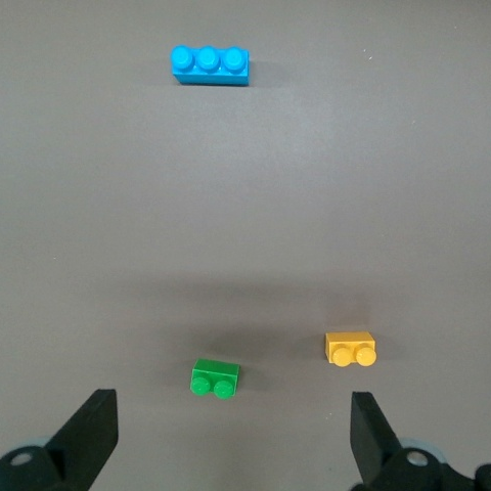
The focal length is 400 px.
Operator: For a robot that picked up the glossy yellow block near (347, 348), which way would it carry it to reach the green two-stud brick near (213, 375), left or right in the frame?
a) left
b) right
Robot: a
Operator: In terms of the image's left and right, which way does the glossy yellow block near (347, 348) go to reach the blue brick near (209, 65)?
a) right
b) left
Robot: b
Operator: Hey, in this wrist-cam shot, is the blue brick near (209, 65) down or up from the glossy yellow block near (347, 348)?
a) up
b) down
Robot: a
